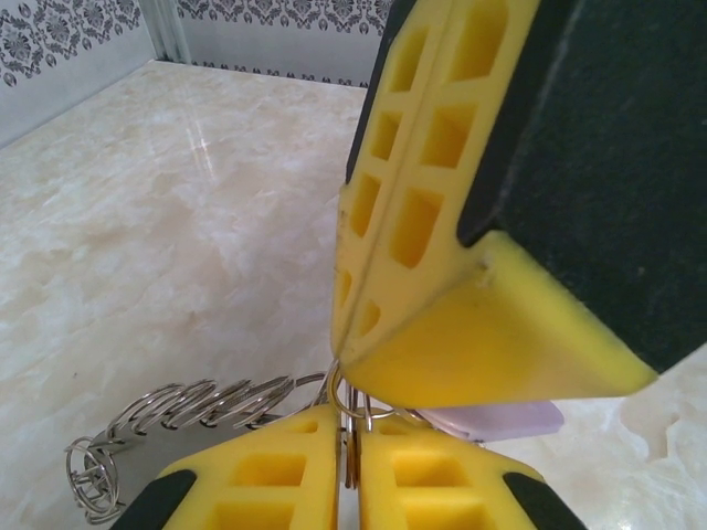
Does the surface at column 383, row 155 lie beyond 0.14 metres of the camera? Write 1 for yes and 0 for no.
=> 0
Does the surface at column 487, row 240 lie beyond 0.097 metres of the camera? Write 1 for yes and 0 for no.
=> 0
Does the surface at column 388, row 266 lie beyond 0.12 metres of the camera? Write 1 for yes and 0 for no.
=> 0
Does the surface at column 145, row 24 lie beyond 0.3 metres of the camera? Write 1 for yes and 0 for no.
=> 1
